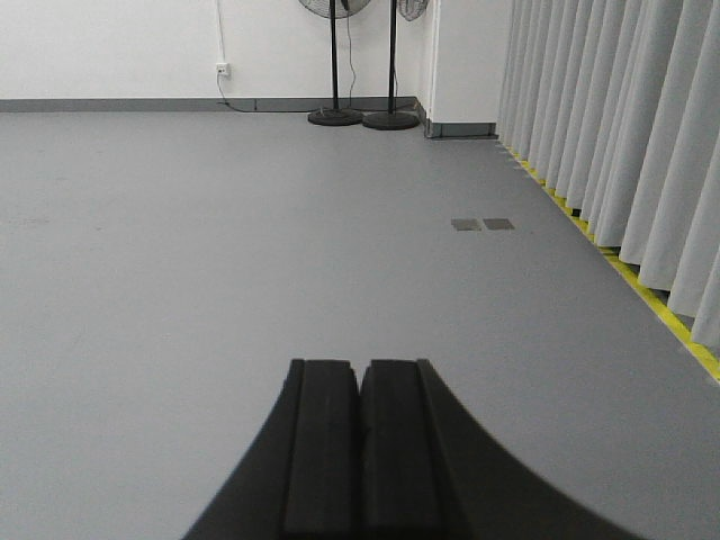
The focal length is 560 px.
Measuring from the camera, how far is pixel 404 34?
399.8 cm

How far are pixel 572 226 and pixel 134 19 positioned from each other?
10.961ft

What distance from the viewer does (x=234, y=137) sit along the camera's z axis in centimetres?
365.2

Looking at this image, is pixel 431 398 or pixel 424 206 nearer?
pixel 431 398

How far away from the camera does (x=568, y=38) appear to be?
246.1 cm

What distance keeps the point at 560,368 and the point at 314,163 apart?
1978mm

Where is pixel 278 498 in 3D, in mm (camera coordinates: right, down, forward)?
(-14, 42, 96)

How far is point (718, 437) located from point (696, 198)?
0.719 m

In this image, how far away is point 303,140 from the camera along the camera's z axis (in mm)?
3591

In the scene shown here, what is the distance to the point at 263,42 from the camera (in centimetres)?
405.3

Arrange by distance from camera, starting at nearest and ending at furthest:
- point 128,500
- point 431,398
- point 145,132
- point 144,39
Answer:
1. point 431,398
2. point 128,500
3. point 145,132
4. point 144,39

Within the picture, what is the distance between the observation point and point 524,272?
2.036 meters

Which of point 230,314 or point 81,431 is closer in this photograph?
point 81,431

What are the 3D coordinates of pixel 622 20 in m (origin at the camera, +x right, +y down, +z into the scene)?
(0.955, -0.837, 2.038)

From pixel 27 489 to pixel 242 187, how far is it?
1845 millimetres

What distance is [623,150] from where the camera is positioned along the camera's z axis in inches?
76.60

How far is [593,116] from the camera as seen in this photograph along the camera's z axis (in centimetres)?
222.4

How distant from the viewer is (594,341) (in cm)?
166.1

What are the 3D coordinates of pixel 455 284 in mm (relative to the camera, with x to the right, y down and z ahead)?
(339, 115, 1965)

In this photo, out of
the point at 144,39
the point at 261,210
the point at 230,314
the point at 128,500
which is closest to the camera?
the point at 128,500

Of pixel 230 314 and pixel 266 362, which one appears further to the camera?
pixel 230 314

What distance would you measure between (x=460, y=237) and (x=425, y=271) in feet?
1.077

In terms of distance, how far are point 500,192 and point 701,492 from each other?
174.0 cm
